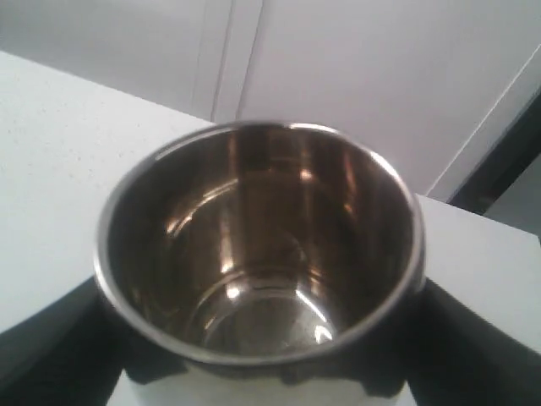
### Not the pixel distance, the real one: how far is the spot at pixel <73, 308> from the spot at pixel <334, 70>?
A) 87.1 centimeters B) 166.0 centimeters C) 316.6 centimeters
A

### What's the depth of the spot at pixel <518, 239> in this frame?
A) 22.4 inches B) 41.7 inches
A

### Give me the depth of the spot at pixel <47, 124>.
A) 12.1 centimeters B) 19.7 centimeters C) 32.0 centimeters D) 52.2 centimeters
D

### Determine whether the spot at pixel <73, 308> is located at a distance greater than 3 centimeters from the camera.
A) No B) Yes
B

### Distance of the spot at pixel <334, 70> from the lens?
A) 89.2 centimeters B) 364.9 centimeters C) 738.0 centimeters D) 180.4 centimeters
A

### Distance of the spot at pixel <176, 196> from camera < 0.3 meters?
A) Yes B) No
A

